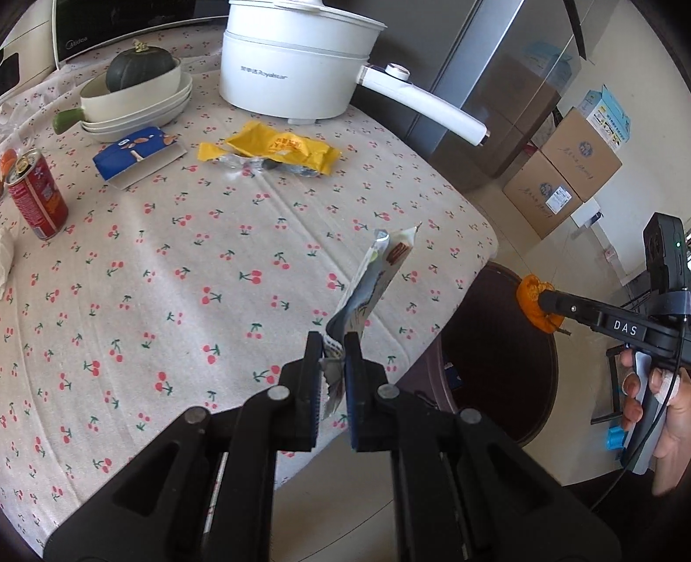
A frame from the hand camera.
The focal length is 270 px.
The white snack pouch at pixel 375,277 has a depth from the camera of 12.4 cm.
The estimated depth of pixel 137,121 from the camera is 20.3 cm.
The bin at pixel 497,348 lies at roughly 42.3 cm from the camera.
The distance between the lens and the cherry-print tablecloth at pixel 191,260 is 18.9 cm.
